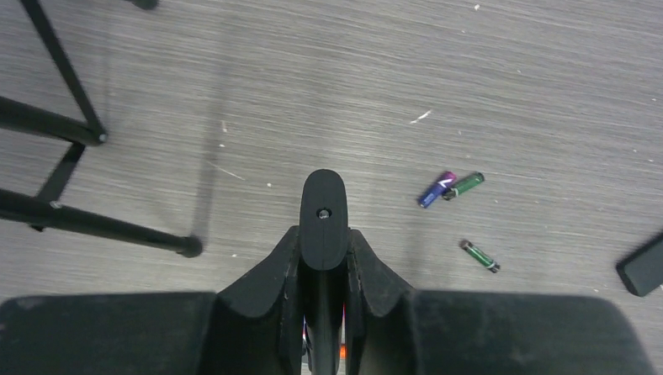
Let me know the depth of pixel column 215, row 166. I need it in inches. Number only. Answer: 13.1
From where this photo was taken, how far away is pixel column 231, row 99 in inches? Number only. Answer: 13.2
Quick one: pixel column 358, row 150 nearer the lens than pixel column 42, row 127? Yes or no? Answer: no
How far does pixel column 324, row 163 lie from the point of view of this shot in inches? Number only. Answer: 13.6
